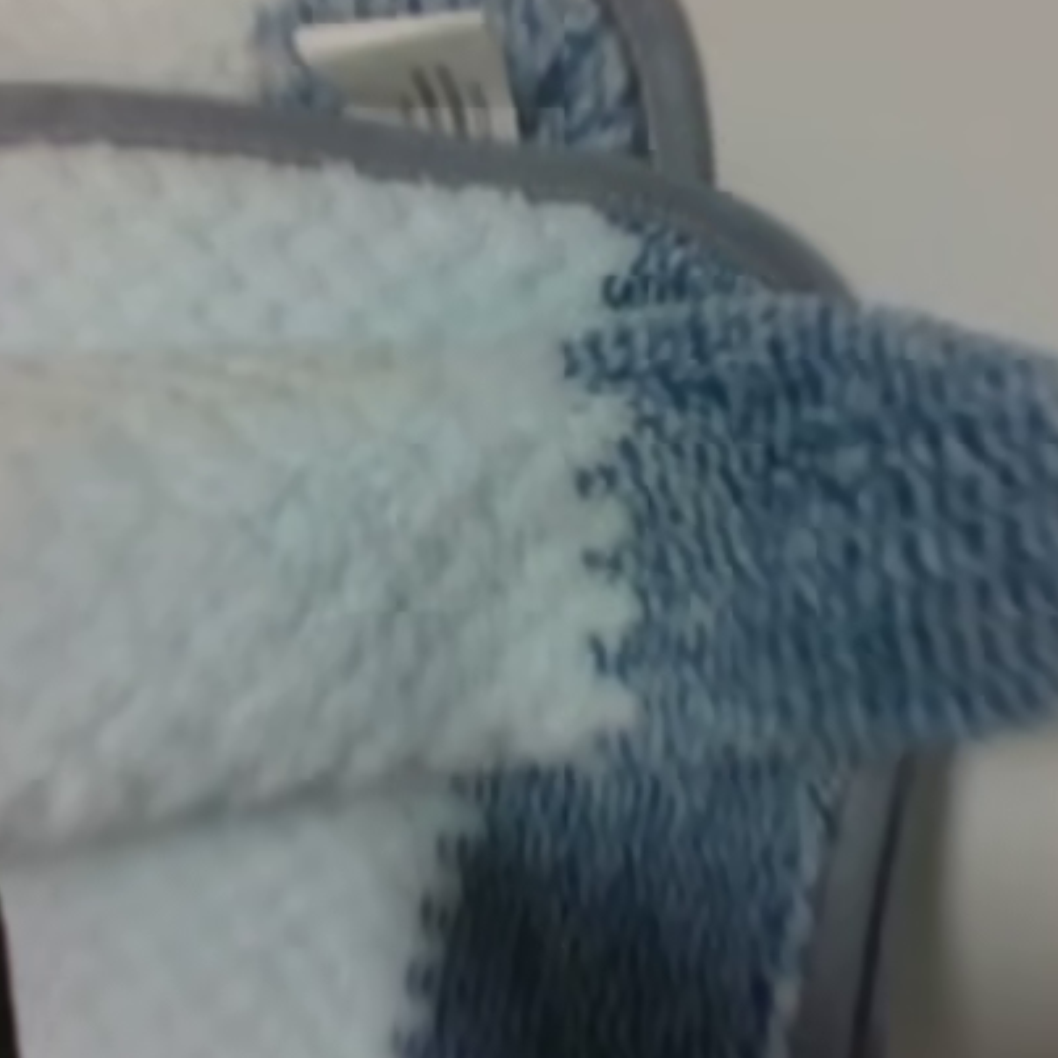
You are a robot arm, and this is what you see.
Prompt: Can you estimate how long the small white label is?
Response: 0.8 inches

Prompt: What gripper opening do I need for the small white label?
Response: 0.5 inches

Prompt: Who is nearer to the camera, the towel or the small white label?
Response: the towel

